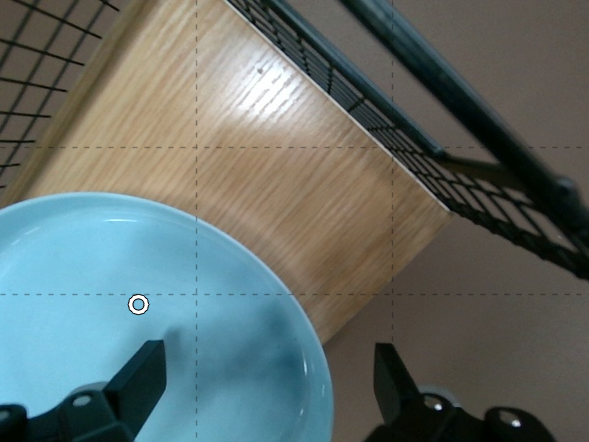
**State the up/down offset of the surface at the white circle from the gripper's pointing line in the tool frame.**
2.4 cm up in the tool frame.

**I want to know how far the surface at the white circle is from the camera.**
Its depth is about 15.6 cm.

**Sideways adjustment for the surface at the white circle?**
Looks like 5.9 cm left.

